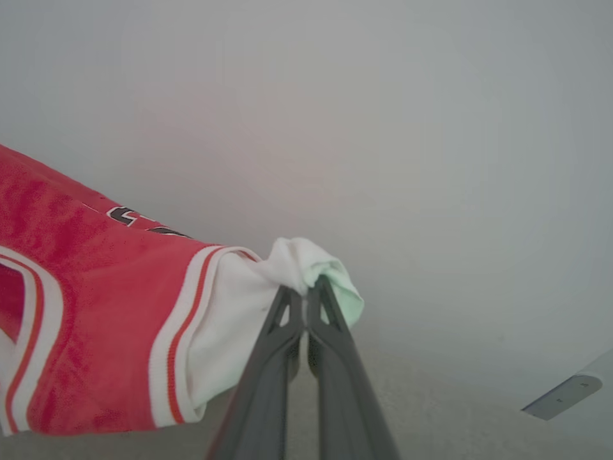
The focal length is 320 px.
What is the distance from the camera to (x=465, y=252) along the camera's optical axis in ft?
1.05

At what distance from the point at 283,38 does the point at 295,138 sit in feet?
0.27

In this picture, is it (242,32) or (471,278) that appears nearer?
(242,32)

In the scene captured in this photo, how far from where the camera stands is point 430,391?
0.28 m

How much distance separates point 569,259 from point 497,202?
0.313 ft

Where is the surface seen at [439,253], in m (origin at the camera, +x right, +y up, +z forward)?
(0.137, -0.024, 0.328)

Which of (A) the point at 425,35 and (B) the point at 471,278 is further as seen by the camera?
(B) the point at 471,278

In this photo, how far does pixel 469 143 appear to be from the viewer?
0.853ft

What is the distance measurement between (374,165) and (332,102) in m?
0.07

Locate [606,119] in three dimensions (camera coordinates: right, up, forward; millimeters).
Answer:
(226, 83, 232)

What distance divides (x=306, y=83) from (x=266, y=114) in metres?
0.05

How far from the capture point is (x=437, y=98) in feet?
0.82

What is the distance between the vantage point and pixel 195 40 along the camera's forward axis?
0.885 ft

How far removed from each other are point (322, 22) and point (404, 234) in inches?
8.14

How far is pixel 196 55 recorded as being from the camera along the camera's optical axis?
27.8 cm

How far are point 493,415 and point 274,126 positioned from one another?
0.33 metres

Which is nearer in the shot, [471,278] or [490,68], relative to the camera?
[490,68]

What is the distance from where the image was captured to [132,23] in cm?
27.6

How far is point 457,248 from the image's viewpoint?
0.32 meters

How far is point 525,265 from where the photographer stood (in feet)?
1.02

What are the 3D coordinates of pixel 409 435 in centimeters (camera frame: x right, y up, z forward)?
(7.8, -15.6, 23.8)
